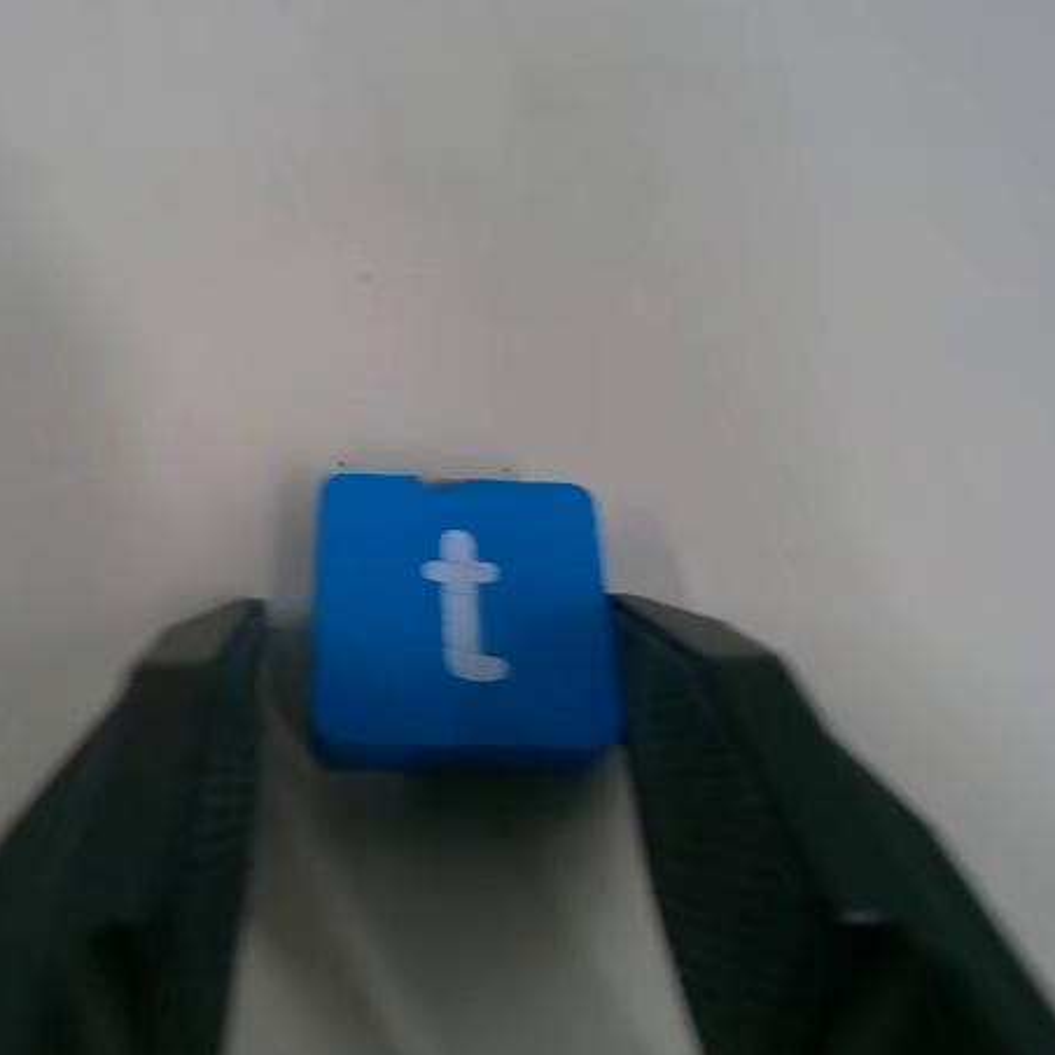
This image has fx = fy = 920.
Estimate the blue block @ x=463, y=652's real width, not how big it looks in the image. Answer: Approx. 3.2 cm.
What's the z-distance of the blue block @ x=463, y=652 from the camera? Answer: Approx. 9.7 cm.
